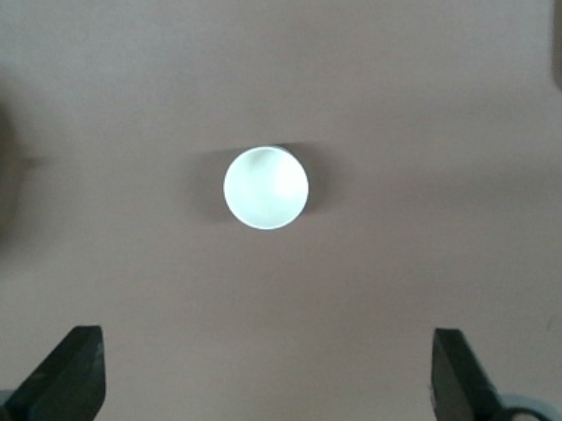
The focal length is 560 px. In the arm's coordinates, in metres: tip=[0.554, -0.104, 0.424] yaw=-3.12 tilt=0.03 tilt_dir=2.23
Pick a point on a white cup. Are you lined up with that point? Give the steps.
White cup: pixel (264, 180)
Where the gripper would land: (285, 164)
Gap right in the picture ≈ -0.022 m
Gap up in the picture ≈ -0.019 m
Picture right, in the arm's axes = (cos(yaw), sin(yaw)) = (cos(-3.12), sin(-3.12)) = (-1.000, -0.022)
Picture up, in the arm's axes = (-sin(yaw), cos(yaw)) = (0.022, -1.000)
Move = gap right × picture right + gap up × picture up = -0.022 × (-1.000, -0.022) + (-0.019) × (0.022, -1.000) = (0.022, 0.019) m
Goal = tip + move = (0.554, -0.104) + (0.022, 0.019) = (0.576, -0.085) m
Distance to move = √(0.022² + 0.019²) = 0.029 m
Lined up (within 0.02 m)? 0.029 ≥ 0.02, so no
